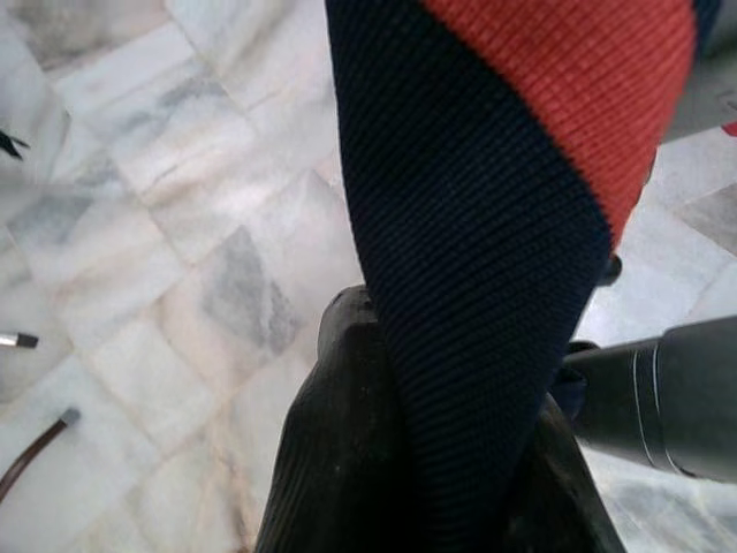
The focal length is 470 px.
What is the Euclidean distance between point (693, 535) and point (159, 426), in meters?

approx. 0.849 m

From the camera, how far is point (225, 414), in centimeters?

approx. 79.1 cm

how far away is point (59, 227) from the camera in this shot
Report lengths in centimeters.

approx. 90.2 cm

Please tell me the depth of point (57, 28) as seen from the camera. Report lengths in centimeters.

approx. 98.9 cm

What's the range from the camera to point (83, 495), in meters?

approx. 0.794 m

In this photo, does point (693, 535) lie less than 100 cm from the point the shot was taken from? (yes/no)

yes

